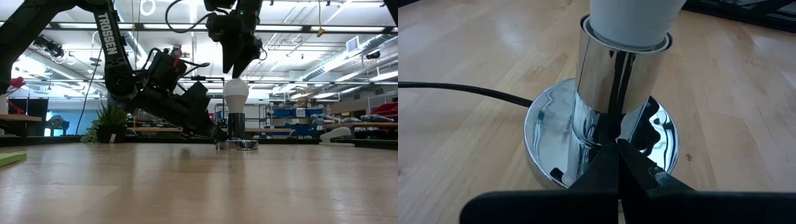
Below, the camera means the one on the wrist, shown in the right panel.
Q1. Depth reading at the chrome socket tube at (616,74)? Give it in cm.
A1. 8.2cm

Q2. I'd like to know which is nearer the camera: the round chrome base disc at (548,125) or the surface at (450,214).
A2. the surface at (450,214)

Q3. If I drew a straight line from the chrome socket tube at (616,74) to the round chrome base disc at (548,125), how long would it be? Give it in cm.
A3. 7.0cm

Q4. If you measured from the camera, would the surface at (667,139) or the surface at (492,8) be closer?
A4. the surface at (667,139)

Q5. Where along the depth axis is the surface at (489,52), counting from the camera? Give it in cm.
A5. 19.7cm

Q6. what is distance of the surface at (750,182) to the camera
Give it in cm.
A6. 13.6cm

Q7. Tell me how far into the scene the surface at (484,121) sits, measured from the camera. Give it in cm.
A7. 14.0cm

